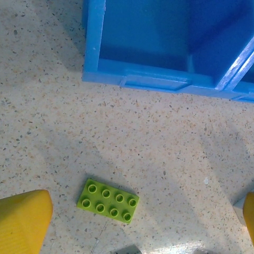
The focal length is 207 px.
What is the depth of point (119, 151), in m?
0.24
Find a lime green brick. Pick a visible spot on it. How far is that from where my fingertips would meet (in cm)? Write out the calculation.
Where the fingertips would meet: pixel (146, 202), depth ≈ 9.3 cm
Lime green brick: pixel (108, 200), depth ≈ 22.5 cm
Ahead = object depth - fingertip depth = 22.5 - 9.3 = 13.2 cm
Right of the fingertips ≈ -4.0 cm
Down from the fingertips ≈ 4.7 cm
Distance = √(ahead² + right² + down²) = √(13.2² + (-4.0)² + 4.7²) = 14.6 cm
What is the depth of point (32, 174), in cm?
21.3
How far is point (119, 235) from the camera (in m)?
0.23
